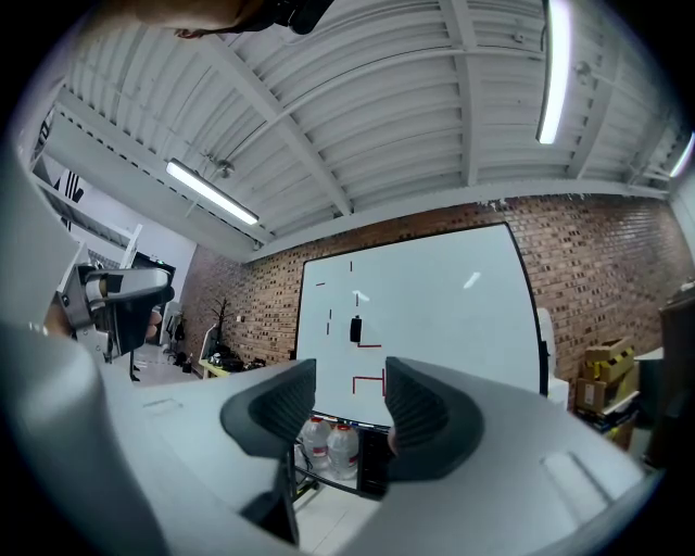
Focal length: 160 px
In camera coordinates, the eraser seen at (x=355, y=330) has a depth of 2.5 feet.
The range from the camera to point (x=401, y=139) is 4.2 feet.
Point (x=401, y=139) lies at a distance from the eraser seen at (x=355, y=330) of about 5.7 feet.
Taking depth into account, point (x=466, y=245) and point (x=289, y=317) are 6.2 feet apart.
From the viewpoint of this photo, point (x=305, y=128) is 3.9 feet away.
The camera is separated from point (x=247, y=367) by 5.3 feet.
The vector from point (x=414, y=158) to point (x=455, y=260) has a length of 4.7 feet.
